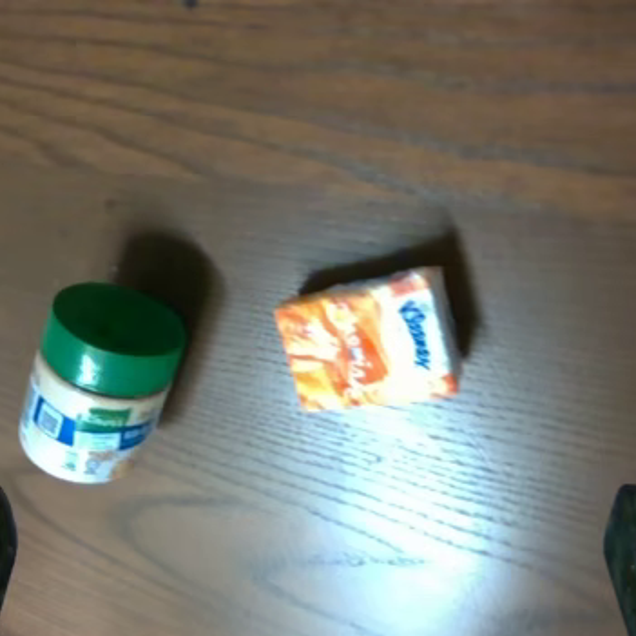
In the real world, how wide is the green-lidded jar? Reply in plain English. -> 6.4cm or so.
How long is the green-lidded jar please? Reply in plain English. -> close to 10.1cm
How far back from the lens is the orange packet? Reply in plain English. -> The orange packet sits about 24.4cm away.
